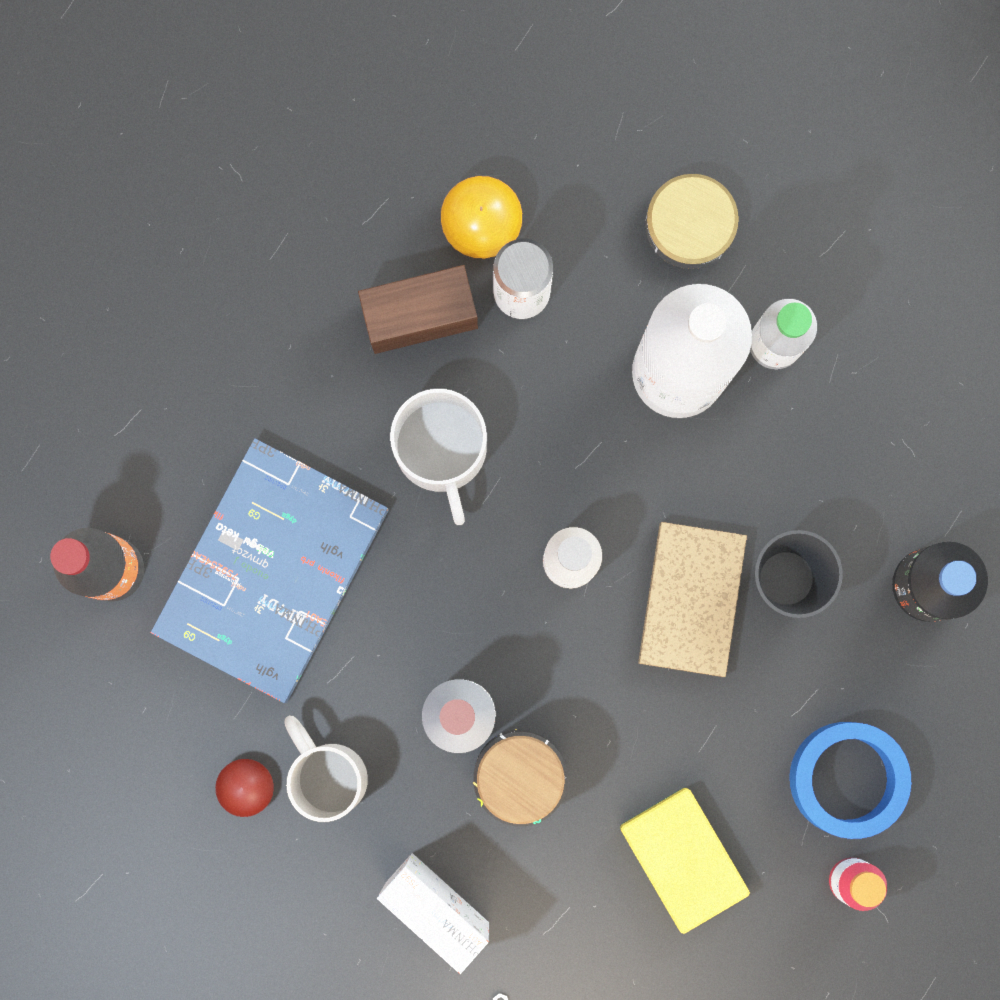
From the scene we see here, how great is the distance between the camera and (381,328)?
2.194m

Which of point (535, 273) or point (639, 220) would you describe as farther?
point (639, 220)

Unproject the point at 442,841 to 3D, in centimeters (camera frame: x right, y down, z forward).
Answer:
(-5.3, 31.6, 223.4)

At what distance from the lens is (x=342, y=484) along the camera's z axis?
2229mm

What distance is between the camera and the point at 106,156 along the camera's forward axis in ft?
7.489

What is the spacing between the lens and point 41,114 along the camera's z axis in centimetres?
228.6

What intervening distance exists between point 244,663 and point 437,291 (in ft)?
1.260

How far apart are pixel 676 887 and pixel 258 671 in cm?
43.0

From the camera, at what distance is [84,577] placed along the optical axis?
6.808ft

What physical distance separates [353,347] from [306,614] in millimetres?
257

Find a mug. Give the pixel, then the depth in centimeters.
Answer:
(323,777), 223.4 centimeters

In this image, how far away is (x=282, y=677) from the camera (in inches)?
87.21

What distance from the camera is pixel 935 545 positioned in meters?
2.152

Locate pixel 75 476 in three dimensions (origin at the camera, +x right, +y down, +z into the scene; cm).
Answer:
(-39.7, -2.2, 225.9)

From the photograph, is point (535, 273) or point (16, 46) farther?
point (16, 46)

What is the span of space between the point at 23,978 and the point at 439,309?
2.378 ft

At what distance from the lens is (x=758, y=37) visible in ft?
7.520
